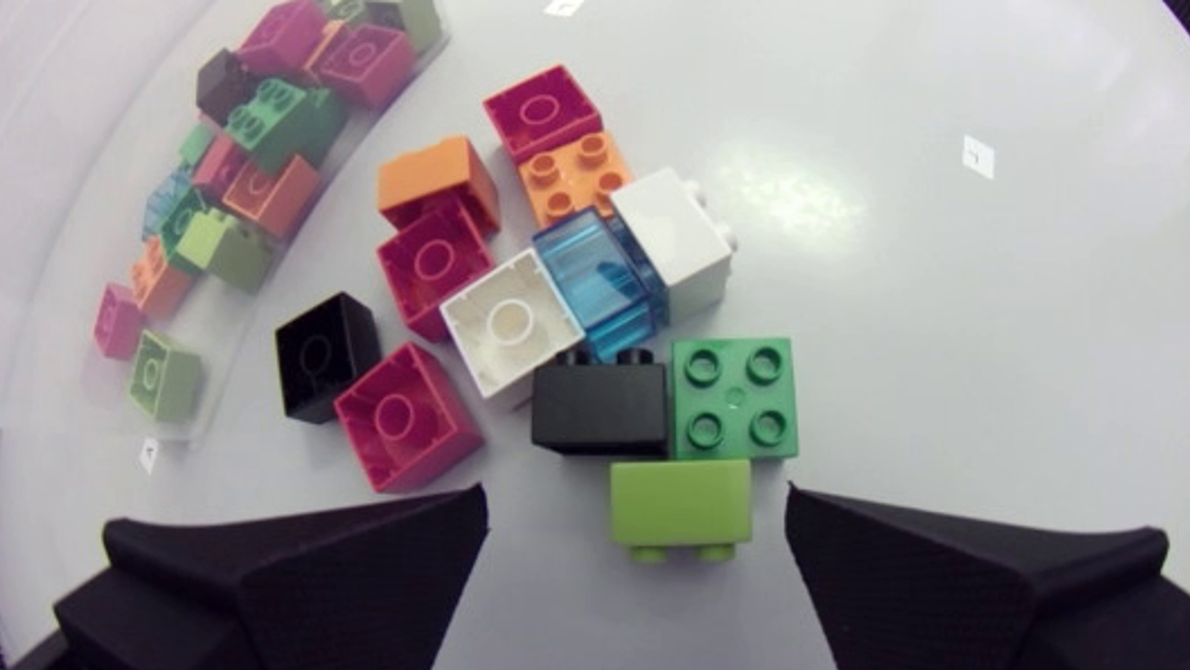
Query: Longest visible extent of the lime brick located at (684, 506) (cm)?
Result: 3.1 cm
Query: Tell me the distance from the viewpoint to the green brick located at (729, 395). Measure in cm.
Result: 12.7 cm
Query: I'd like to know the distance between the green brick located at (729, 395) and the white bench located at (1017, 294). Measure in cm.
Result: 12.1 cm
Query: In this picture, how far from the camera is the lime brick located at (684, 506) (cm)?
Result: 11.1 cm
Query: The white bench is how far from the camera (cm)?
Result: 14.6 cm
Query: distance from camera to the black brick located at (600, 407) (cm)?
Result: 11.8 cm
